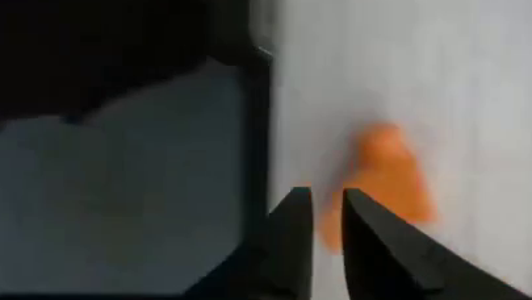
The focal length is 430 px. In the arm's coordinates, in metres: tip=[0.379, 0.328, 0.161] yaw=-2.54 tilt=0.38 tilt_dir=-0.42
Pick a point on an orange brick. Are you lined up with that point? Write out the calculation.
Orange brick: pixel (386, 182)
Spot straight below the gripper: (356, 157)
Offset right in the image ≈ 0.017 m
Offset up in the image ≈ -0.012 m
Image right, in the arm's axes = (cos(yaw), sin(yaw)) = (cos(-2.54), sin(-2.54)) = (-0.824, -0.566)
Image up, in the arm's axes = (-sin(yaw), cos(yaw)) = (0.566, -0.824)
Move = offset right · image right + offset up · image up = 0.017 · (-0.824, -0.566) + (-0.012) · (0.566, -0.824) = (-0.021, 0.000) m
Target = tip + move = (0.379, 0.328) + (-0.021, 0.000) = (0.358, 0.328) m
Distance to move = √((-0.021)² + 0.000²) = 0.021 m
Lined up (within 0.02 m)? 0.021 ≥ 0.02, so no
